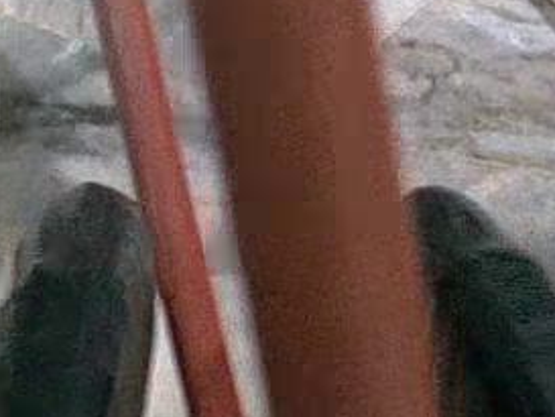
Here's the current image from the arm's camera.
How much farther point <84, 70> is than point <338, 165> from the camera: 74.4cm.
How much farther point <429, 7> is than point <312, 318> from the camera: 88.4cm.
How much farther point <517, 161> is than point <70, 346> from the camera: 90.8cm.
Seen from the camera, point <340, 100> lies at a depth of 6.2cm.
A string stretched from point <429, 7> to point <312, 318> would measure 93.0cm.
